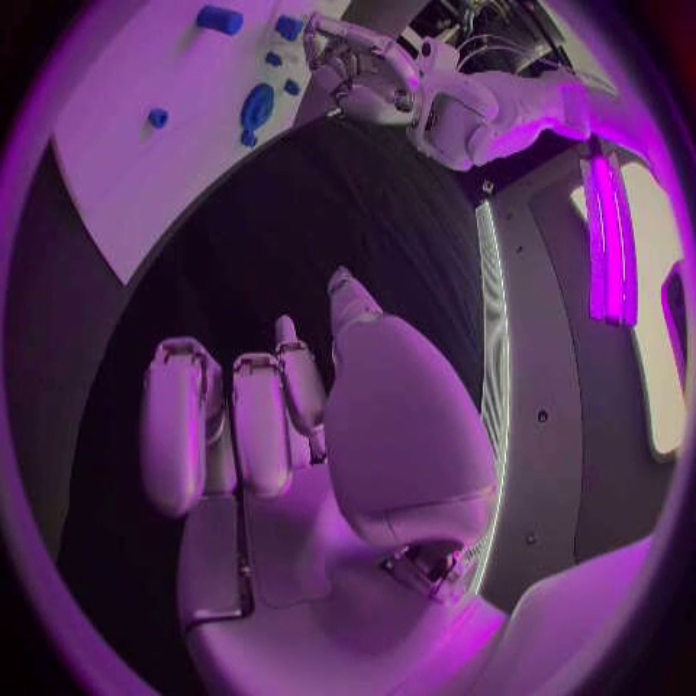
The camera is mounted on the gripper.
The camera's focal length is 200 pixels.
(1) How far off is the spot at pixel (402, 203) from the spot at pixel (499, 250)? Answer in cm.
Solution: 144.8 centimeters
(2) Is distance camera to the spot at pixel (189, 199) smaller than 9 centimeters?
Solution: no
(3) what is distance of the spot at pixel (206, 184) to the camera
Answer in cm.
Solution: 19.6 centimeters
